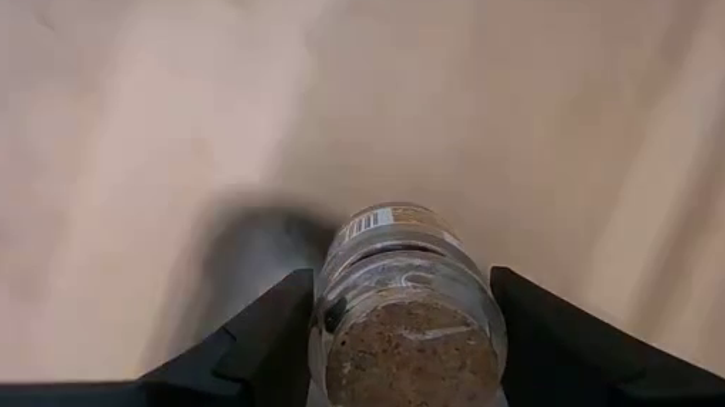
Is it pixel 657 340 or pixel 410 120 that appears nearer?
pixel 410 120

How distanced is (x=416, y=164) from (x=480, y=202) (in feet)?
0.143

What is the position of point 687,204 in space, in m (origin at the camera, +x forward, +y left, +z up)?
(0.277, -0.194, 0.000)

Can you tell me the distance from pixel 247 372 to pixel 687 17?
0.317 metres

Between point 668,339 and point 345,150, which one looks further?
point 668,339

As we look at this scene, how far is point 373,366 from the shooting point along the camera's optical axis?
0.254 feet

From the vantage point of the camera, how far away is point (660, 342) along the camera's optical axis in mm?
283

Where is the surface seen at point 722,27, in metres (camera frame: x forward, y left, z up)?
(0.270, -0.208, 0.102)

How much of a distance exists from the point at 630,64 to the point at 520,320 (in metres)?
0.243

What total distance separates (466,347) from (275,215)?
0.636 feet

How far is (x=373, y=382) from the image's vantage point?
0.078 m

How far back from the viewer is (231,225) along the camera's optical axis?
0.256m

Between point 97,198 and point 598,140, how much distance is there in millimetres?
285

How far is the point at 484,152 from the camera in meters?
0.265

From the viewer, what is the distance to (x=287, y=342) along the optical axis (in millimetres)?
73

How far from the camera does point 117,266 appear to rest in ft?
0.828

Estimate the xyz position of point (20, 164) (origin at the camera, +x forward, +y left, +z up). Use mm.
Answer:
(243, 184, 21)

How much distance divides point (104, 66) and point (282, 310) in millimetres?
224

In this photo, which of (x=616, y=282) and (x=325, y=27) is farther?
(x=616, y=282)

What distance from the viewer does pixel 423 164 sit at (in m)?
0.262

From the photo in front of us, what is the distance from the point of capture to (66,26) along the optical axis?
9.44 inches
